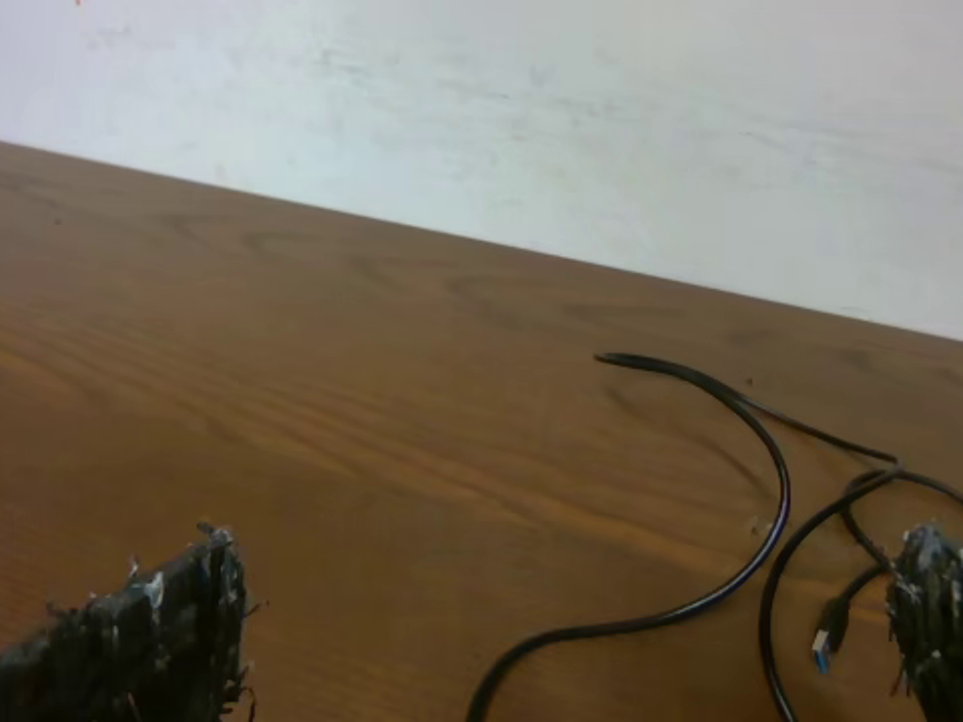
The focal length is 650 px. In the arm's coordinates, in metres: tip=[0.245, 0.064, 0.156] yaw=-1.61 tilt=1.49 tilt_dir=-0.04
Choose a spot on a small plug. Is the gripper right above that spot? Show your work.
Small plug: pixel (833, 620)
Going straight down, the gripper lands: below the picture
Offset right in the picture ~ 0.142 m
Offset up in the picture ~ 0.136 m
Picture right, in the arm's axes = (cos(yaw), sin(yaw)) = (cos(-1.61), sin(-1.61)) = (-0.039, -0.999)
Picture up, in the arm's axes = (-sin(yaw), cos(yaw)) = (0.999, -0.039)
Move = offset right * picture right + offset up * picture up = 0.142 * (-0.039, -0.999) + 0.136 * (0.999, -0.039) = (0.130, -0.147) m
New position = tip + move = (0.245, 0.064) + (0.130, -0.147) = (0.375, -0.083) m
Distance to move = sqrt(0.130**2 + (-0.147)**2) = 0.196 m
Lined up (within 0.02 m)? 0.196 >= 0.02, so no
